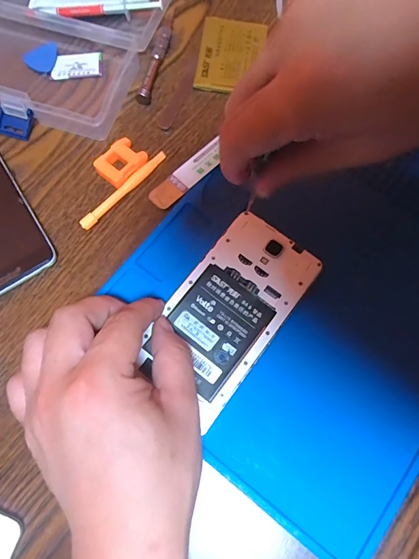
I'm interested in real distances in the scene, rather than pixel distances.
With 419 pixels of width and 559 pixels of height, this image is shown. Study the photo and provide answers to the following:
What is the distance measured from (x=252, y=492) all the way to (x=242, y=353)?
0.082m

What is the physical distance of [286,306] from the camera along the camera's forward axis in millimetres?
246

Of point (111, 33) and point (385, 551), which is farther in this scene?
point (111, 33)

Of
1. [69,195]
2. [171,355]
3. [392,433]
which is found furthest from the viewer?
[69,195]

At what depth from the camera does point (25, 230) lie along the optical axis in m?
0.261

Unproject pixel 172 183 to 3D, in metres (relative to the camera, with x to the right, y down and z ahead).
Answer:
(-0.028, -0.073, 0.280)

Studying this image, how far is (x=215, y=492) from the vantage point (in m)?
0.221

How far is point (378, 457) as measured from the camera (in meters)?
0.232

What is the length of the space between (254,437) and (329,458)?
49 millimetres

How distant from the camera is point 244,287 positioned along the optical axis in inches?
9.92

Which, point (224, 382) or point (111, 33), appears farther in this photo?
point (111, 33)

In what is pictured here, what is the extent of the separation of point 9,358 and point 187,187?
170 millimetres

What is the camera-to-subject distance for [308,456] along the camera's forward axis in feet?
0.759

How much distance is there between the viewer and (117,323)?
0.647 feet

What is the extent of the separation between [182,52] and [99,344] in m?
0.265

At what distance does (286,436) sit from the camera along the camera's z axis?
0.770 ft

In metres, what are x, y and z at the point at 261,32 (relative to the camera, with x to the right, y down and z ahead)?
(0.045, -0.214, 0.321)

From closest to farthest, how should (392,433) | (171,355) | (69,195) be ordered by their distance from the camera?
(171,355), (392,433), (69,195)

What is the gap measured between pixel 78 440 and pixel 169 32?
1.055 feet

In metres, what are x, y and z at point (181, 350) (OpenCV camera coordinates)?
(-0.016, 0.042, 0.217)

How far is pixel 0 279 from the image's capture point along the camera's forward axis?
0.251 m

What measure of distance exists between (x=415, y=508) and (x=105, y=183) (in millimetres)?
298

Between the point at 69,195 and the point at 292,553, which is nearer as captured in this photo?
the point at 292,553
